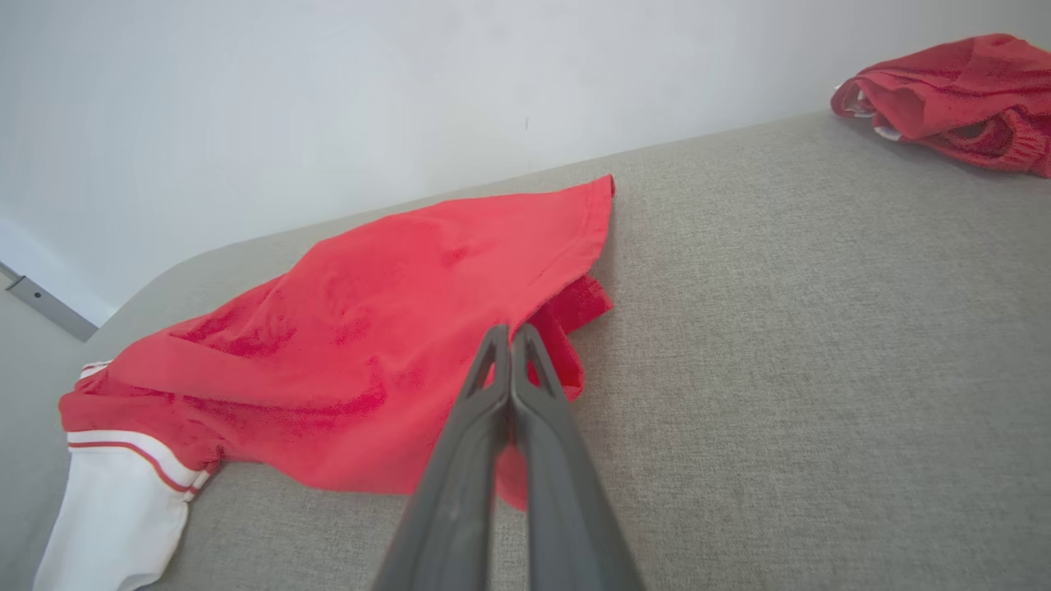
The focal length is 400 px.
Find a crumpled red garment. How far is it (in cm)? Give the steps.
Position in the image: (953, 89)
Edges: (938, 151), (955, 42)
Apparent span = sqrt((955 - 938)^2 + (151 - 42)^2) = 110 px
Real span ≈ 6.2 cm
Depth = focal length * real span / apparent span = 400 * 6.2 / 110 = 22.5 cm
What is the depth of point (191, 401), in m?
0.264
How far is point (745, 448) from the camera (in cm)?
16.3
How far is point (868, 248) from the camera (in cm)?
21.2
